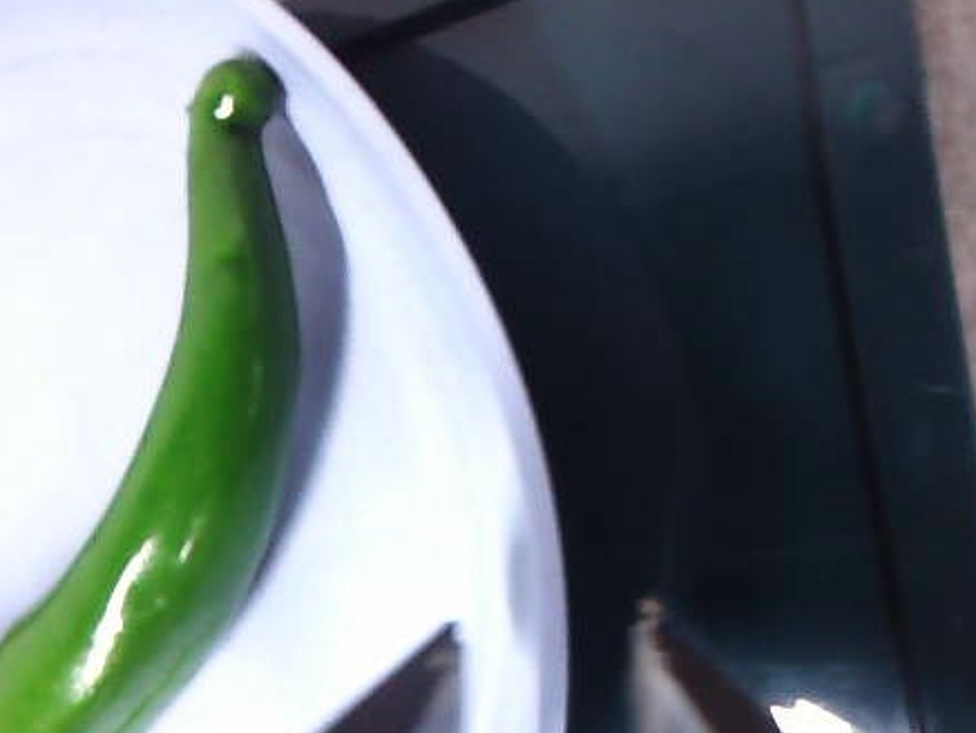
- how far the plate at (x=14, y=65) from gripper fingers
[cm]
= 12.8
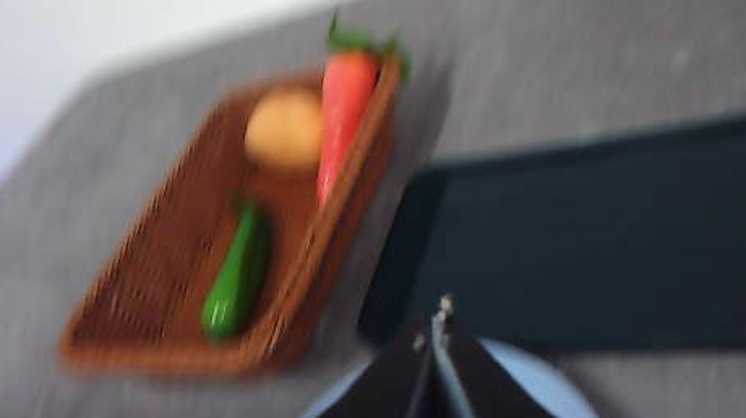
- how far the green pepper at (x=231, y=300) from gripper fingers
[cm]
= 37.2
